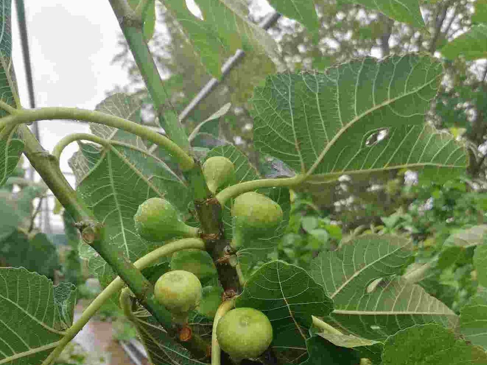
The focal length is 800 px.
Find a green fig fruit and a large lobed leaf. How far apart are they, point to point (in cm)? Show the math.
Green fig fruit: at (160, 221), depth ~ 53.4 cm
Large lobed leaf: at (356, 119), depth ~ 55.6 cm
Difference across the image ~ 15.2 cm
Depth difference = 55.6 - 53.4 = 2.2 cm
Total distance = sqrt(difference across the image**2 + depth difference**2) = sqrt(15.2**2 + 2.2**2) = 15.4 cm
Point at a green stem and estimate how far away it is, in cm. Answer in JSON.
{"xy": [93, 228], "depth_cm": 49.2}
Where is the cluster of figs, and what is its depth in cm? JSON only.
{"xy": [200, 266], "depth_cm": 54.9}
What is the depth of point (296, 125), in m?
0.57
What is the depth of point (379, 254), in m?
0.62
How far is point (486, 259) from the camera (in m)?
0.88
